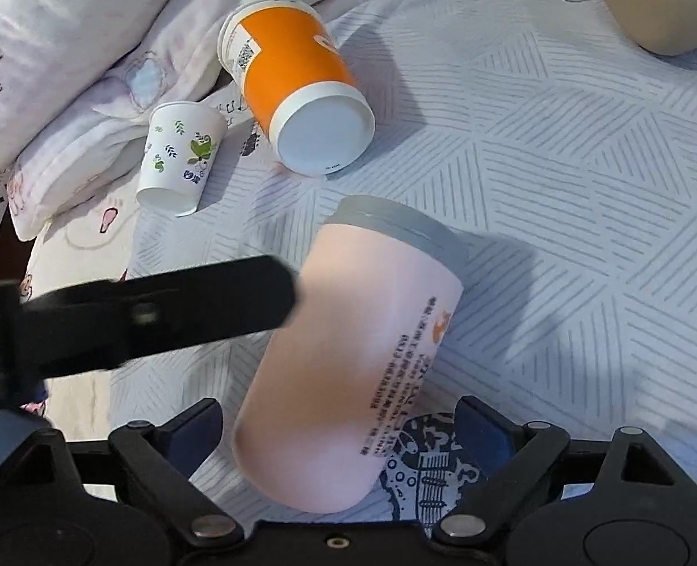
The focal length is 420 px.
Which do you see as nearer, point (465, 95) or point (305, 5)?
point (465, 95)

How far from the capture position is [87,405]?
0.346 m

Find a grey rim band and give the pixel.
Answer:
(401,224)

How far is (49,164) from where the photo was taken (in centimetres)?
42.2

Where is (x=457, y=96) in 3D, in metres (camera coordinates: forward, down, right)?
(0.230, -0.111, 0.065)

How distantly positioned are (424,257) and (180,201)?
0.848 ft

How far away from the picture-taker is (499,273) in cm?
17.7

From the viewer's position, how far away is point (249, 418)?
0.123 m

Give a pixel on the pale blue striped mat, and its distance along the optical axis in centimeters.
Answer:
(594,210), 16.3 centimeters

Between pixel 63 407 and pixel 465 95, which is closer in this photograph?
pixel 465 95

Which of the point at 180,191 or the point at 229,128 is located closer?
the point at 180,191

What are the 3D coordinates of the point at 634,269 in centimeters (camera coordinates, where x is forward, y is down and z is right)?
(14.6, -0.7, 11.7)

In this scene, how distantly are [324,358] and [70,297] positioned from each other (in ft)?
0.226

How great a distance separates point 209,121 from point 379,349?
0.910ft

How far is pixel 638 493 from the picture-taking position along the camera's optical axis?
0.056 m

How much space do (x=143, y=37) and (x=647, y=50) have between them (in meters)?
0.452

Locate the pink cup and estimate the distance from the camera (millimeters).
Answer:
(356,363), 116 millimeters

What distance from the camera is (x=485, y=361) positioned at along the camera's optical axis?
0.165 metres

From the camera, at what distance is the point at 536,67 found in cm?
20.8

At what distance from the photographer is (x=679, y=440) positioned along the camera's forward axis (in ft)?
0.369
